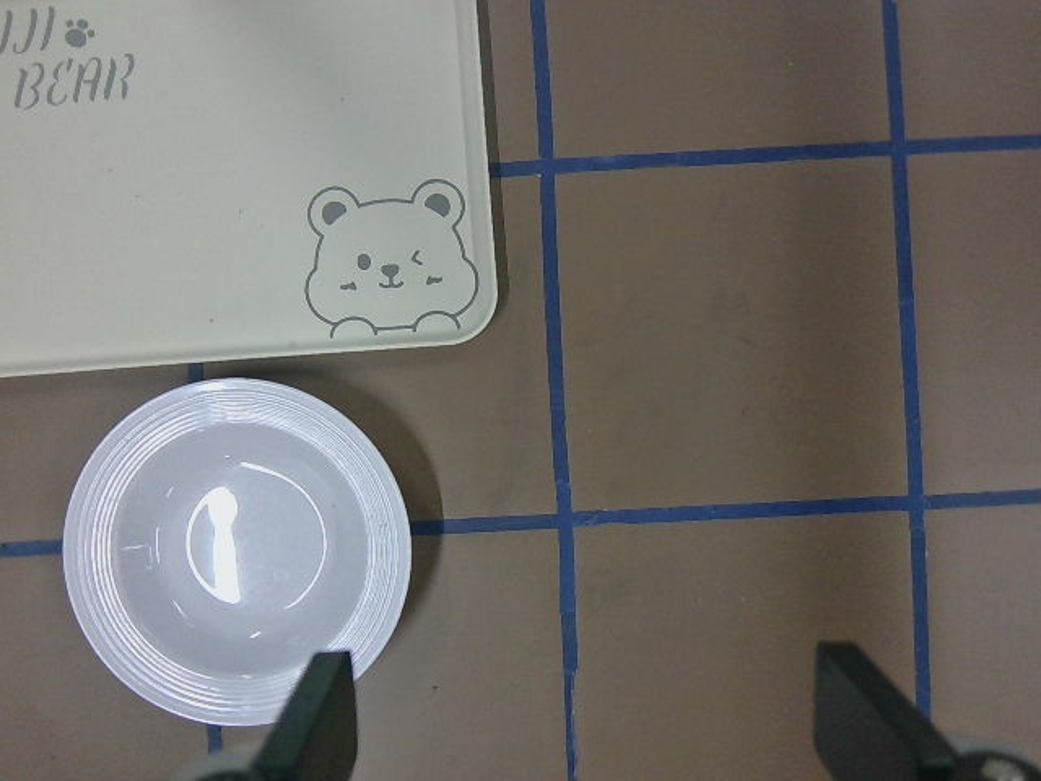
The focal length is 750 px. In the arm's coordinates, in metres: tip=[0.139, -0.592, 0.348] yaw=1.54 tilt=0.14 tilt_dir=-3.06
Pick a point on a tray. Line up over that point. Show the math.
Tray: at (244, 178)
Going straight down, the gripper lands at: (552, 498)
Offset right in the image ~ -0.203 m
Offset up in the image ~ 0.217 m
Image right, in the arm's axes = (cos(yaw), sin(yaw)) = (cos(1.54), sin(1.54)) = (0.031, 1.000)
Image up, in the arm's axes = (-sin(yaw), cos(yaw)) = (-1.000, 0.031)
Move = offset right * image right + offset up * image up = -0.203 * (0.031, 1.000) + 0.217 * (-1.000, 0.031) = (-0.223, -0.196) m
Target = tip + move = (0.139, -0.592) + (-0.223, -0.196) = (-0.084, -0.788) m
Distance to move = sqrt((-0.223)**2 + (-0.196)**2) = 0.297 m
Lined up before moving (within 0.02 m)? 0.297 >= 0.02, so no
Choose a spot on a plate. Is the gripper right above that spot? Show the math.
Plate: at (239, 545)
Going straight down, the gripper lands at: (552, 498)
Offset right in the image ~ -0.210 m
Offset up in the image ~ -0.028 m
Image right, in the arm's axes = (cos(yaw), sin(yaw)) = (cos(1.54), sin(1.54)) = (0.031, 1.000)
Image up, in the arm's axes = (-sin(yaw), cos(yaw)) = (-1.000, 0.031)
Move = offset right * image right + offset up * image up = -0.210 * (0.031, 1.000) + (-0.028) * (-1.000, 0.031) = (0.021, -0.211) m
Target = tip + move = (0.139, -0.592) + (0.021, -0.211) = (0.160, -0.803) m
Distance to move = sqrt(0.021**2 + (-0.211)**2) = 0.212 m
Lined up (within 0.02 m)? 0.212 >= 0.02, so no
